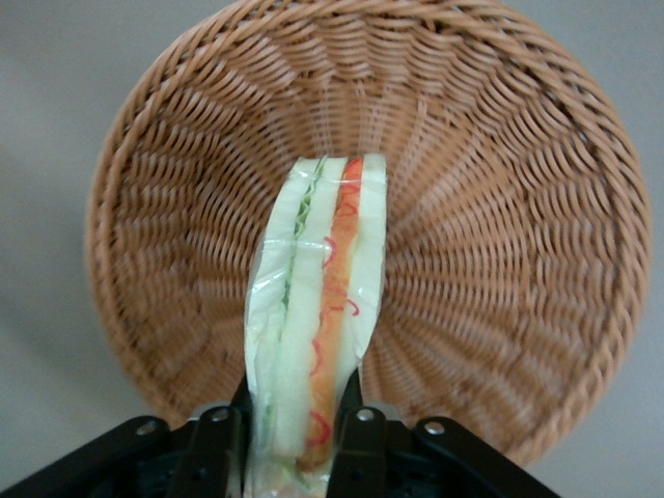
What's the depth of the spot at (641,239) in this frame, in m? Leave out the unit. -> 0.191
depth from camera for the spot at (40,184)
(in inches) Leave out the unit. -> 10.8
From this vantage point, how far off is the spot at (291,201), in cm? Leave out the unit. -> 16.7
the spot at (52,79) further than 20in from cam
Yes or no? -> No
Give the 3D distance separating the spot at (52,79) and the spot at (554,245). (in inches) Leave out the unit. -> 12.7
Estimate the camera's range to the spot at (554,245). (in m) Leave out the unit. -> 0.227
